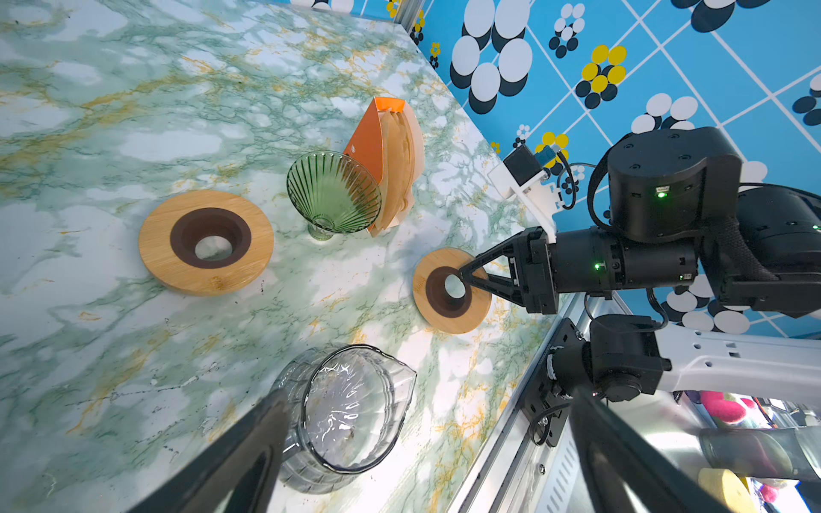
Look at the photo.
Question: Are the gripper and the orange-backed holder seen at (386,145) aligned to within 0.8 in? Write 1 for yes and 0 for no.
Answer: 0

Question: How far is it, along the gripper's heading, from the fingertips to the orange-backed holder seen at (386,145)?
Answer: roughly 282 mm

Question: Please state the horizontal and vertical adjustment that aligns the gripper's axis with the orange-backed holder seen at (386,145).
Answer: 44 mm left / 28 mm up

